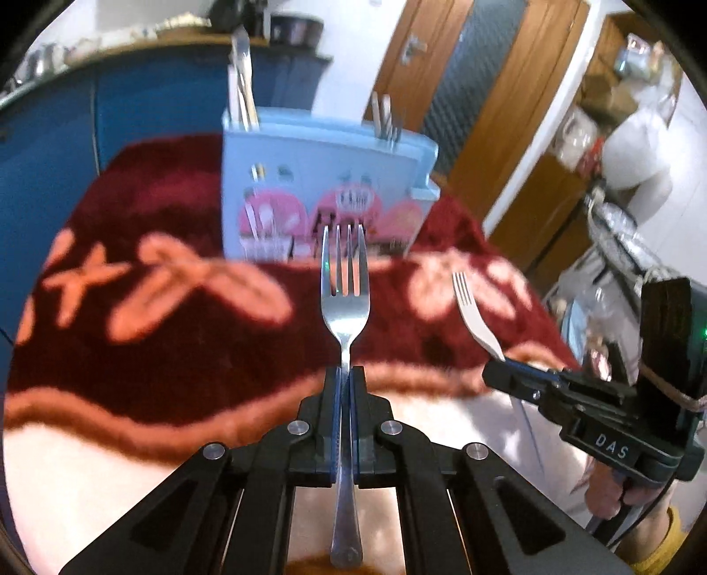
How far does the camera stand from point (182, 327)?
0.15m

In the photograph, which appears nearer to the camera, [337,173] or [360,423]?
[360,423]

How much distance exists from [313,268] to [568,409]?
205 millimetres

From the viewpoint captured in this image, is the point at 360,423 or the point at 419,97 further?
the point at 419,97

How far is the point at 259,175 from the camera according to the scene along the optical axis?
0.16 m

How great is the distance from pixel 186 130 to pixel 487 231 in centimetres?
154.2

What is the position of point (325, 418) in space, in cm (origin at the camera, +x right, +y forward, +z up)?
(-0.7, 8.3, -3.7)

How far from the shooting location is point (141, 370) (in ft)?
0.42

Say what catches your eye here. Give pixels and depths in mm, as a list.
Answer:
- steel fork (345, 301): 142 mm

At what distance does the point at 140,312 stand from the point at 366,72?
4.893 ft

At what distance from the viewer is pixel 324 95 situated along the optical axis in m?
1.16

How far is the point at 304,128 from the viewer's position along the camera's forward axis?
19.6cm

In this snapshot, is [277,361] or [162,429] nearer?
[162,429]

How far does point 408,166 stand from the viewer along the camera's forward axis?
7.35 inches

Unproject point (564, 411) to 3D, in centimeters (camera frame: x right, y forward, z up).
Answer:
(10.8, 9.6, -5.4)

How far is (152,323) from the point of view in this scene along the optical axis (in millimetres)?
148

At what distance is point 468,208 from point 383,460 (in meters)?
1.62

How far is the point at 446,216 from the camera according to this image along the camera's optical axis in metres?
0.36
